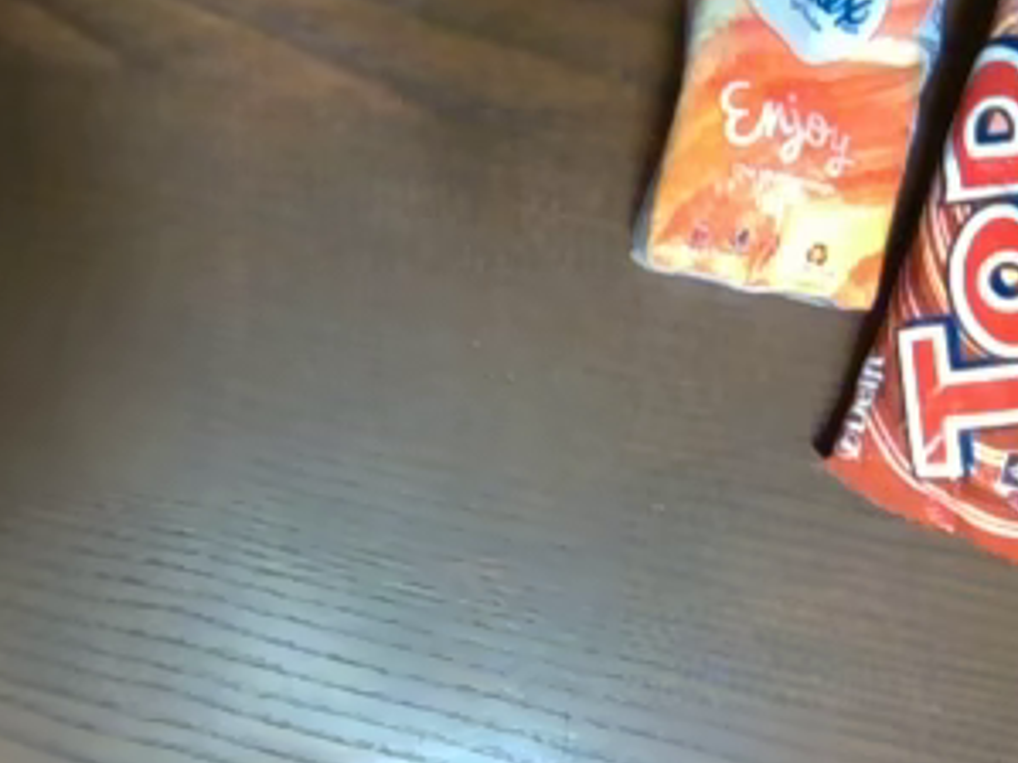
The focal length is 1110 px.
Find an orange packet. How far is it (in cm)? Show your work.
Location: (815, 1)
Edge pixels: (684, 85), (910, 131)
Size in the image = sqrt((910 - 684)^2 + (131 - 85)^2) = 231 px
Physical size: about 5.0 cm
Distance = focal length * physical size / size in the image = 1110 * 5.0 / 231 = 24.0 cm
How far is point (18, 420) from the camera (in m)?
0.28
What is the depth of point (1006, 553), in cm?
24.4
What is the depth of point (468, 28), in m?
0.26
